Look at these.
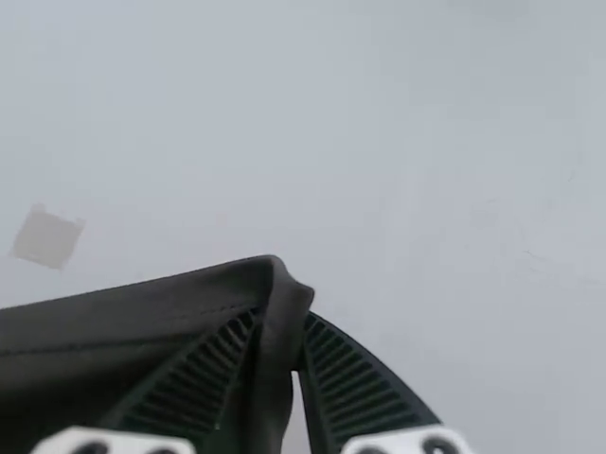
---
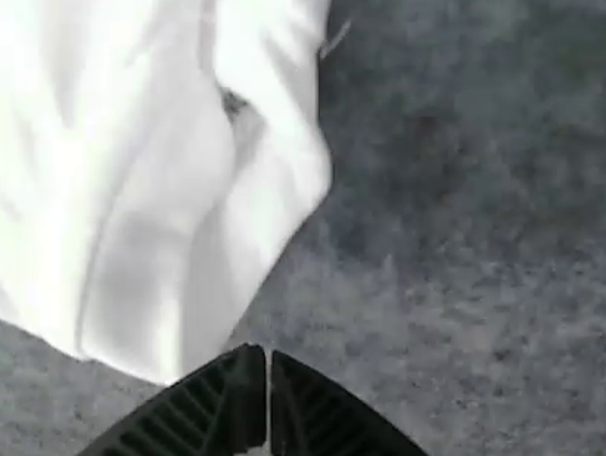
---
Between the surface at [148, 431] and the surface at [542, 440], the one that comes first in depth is the surface at [148, 431].
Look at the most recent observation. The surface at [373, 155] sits eleven centimetres from the camera.
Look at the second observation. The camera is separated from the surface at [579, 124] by ten centimetres.
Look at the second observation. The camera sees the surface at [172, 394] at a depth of eleven centimetres.
